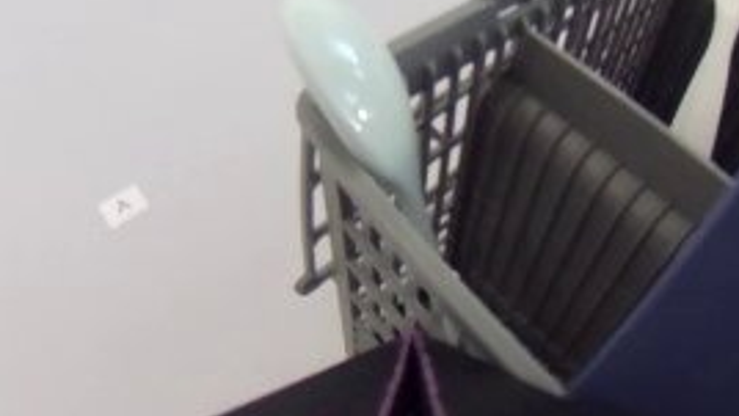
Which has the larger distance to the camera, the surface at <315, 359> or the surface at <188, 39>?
The surface at <188, 39>
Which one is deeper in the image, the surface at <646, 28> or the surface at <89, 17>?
The surface at <89, 17>
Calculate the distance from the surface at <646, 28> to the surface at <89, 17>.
280 mm
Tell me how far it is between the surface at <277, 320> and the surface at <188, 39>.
160 mm
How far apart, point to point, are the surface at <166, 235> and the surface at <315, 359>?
76 mm
